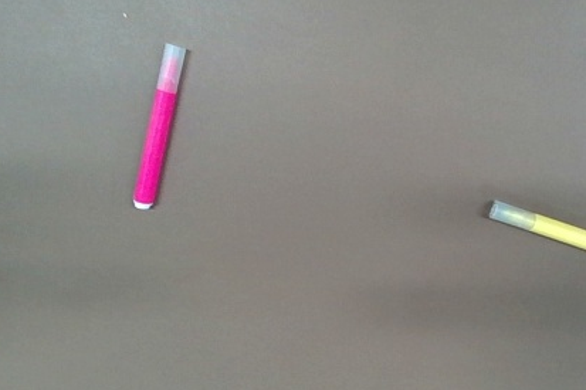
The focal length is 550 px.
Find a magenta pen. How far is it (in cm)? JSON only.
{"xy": [175, 54], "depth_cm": 42.5}
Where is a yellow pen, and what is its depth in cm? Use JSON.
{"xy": [502, 212], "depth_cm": 45.5}
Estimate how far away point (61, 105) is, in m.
0.436
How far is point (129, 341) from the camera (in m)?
0.488
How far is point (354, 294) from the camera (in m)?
0.479
